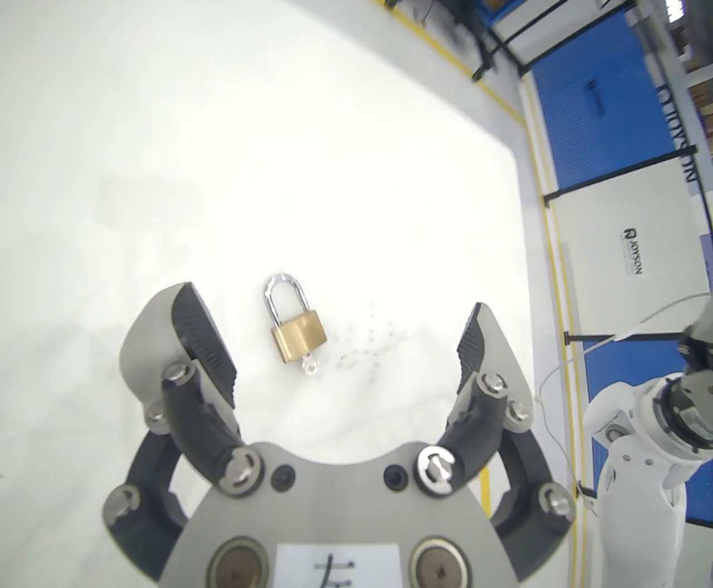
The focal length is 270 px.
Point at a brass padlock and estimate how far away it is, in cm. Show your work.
Location: (301, 336)
Edge pixels: (274, 275), (314, 372)
Size in the image = √((314 − 274)² + (372 − 275)²) = 105 px
Real size ≈ 10.1 cm
Distance = focal length × real size / size in the image = 270 × 10.1 / 105 = 26.0 cm
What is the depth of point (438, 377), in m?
0.371
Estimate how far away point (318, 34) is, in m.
0.292
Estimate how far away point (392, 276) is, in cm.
33.1
